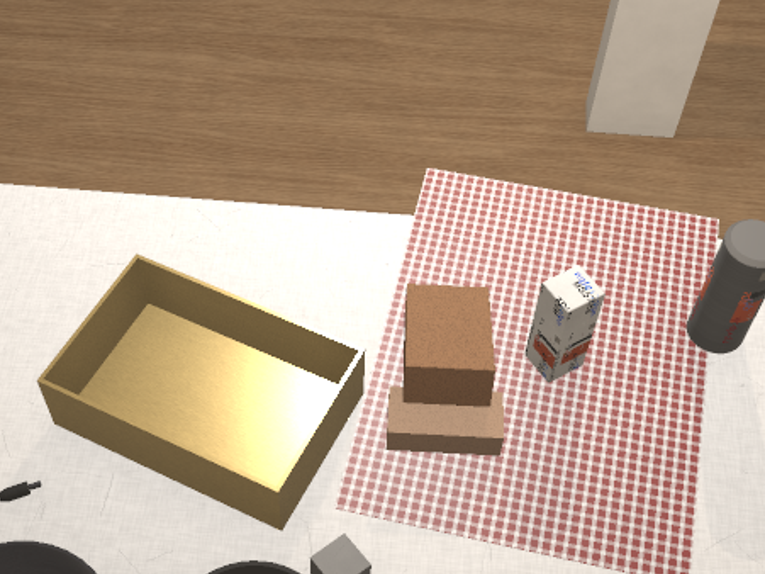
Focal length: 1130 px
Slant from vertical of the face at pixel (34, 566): 26 degrees
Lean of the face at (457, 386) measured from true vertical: 17 degrees
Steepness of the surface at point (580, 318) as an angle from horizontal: 90 degrees
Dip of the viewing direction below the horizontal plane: 52 degrees
